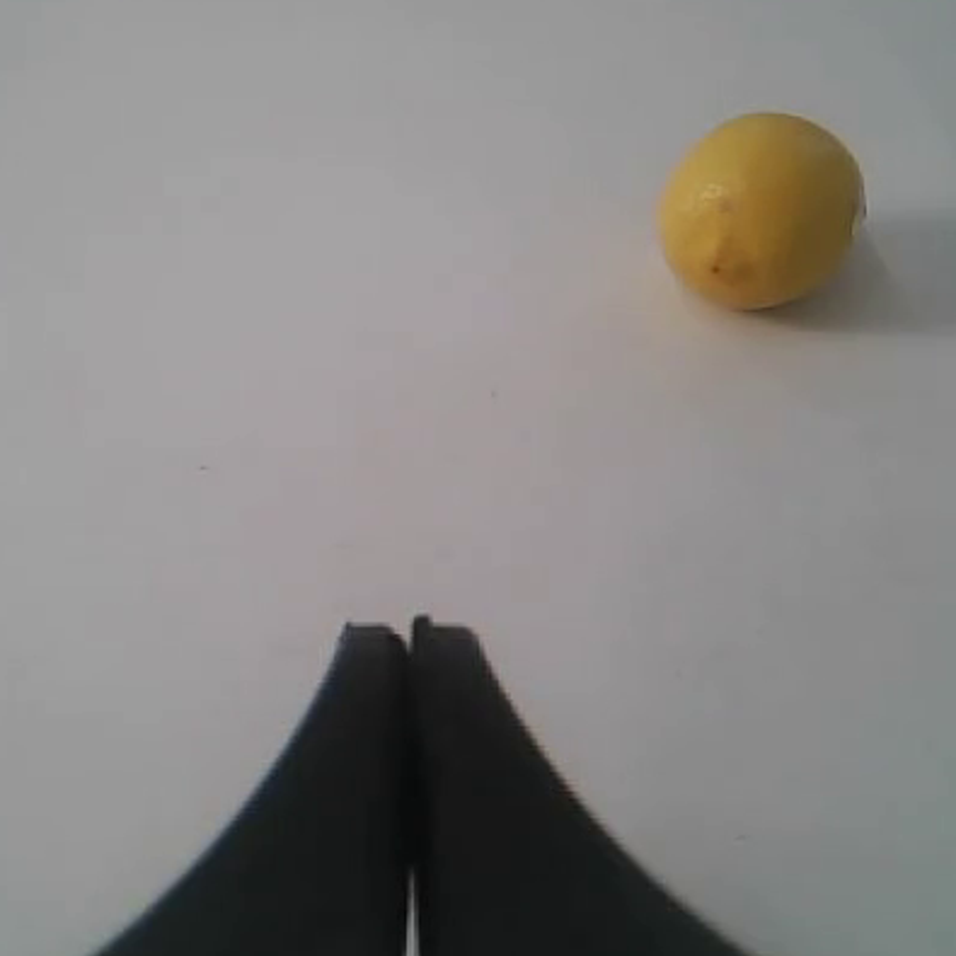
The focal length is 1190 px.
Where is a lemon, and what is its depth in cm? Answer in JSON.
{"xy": [761, 209], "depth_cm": 33.6}
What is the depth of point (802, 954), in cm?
22.1
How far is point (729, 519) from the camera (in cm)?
30.4
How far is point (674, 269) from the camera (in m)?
0.370
